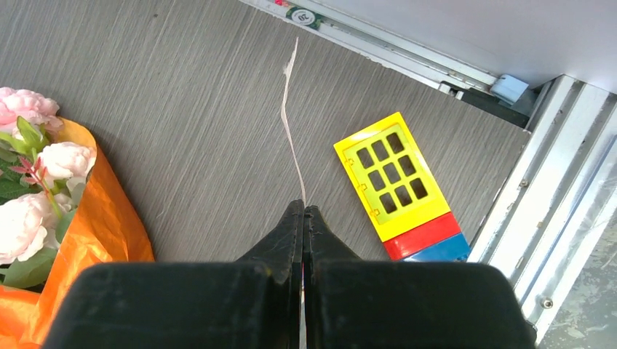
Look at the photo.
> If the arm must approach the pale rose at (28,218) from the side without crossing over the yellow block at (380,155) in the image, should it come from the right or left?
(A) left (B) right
A
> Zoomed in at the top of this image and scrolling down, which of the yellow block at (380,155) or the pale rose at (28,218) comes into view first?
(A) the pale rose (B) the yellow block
B
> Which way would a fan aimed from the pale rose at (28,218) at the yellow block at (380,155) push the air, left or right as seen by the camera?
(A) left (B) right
B
